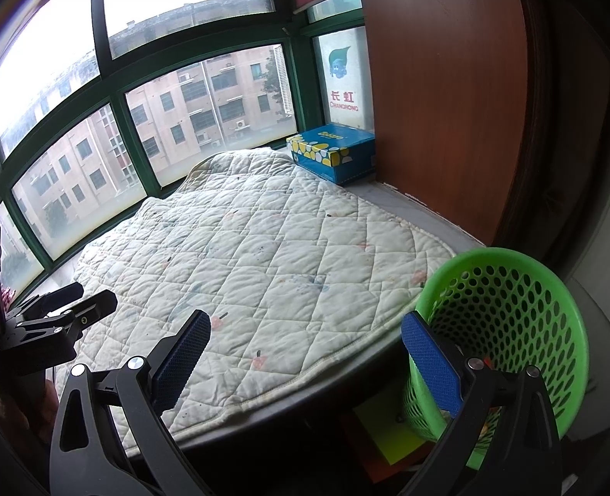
Which one is closer to the lens, the surface at column 106, row 261 or the surface at column 175, row 318, in this image? Answer in a sentence.

Comparing the surface at column 106, row 261 and the surface at column 175, row 318, the smaller distance from the camera belongs to the surface at column 175, row 318.

Which one is closer to the lens, the surface at column 188, row 386 or the surface at column 158, row 170, in this image? Answer in a sentence.

Comparing the surface at column 188, row 386 and the surface at column 158, row 170, the smaller distance from the camera belongs to the surface at column 188, row 386.

Which one is closer to the lens, the surface at column 419, row 336 or the surface at column 394, row 175, in this image? Answer in a sentence.

Comparing the surface at column 419, row 336 and the surface at column 394, row 175, the smaller distance from the camera belongs to the surface at column 419, row 336.

The surface at column 197, row 298 — depth? Give it in inches. Answer in a sentence.

The estimated depth of the surface at column 197, row 298 from the camera is 13.6 inches.

Tell me how far it is between the surface at column 175, row 318 and the surface at column 419, row 336. Give it in inches. Answer in a sentence.

The straight-line distance between the surface at column 175, row 318 and the surface at column 419, row 336 is 13.8 inches.

Tell me how far it is between the surface at column 106, row 261 and the surface at column 158, row 170. Give it in inches. Answer in a sentence.

The distance of the surface at column 106, row 261 from the surface at column 158, row 170 is about 14.4 inches.

